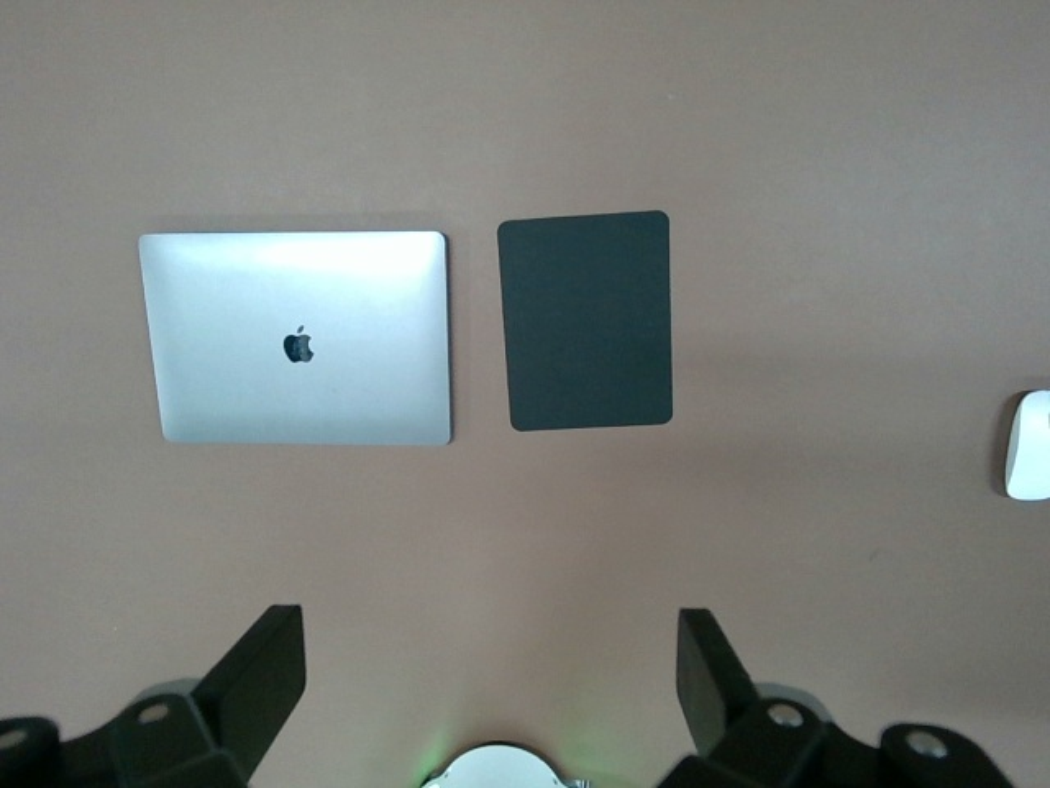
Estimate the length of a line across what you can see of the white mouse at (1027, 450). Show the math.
Real size ≈ 10.9 cm
Opposite edges: (1027, 394), (1027, 499)
Apparent size = 499 − 394 = 105 px
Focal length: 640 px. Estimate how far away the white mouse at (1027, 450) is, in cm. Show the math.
Depth = focal length × real size ÷ apparent size = 640 × 10.9 ÷ 105 = 66.4 cm
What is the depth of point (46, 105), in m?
0.60
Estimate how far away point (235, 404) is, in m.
0.65
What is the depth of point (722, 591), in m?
0.68
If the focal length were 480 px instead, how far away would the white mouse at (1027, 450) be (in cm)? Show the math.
Depth = focal length × real size ÷ apparent size = 480 × 10.9 ÷ 105 = 49.8 cm
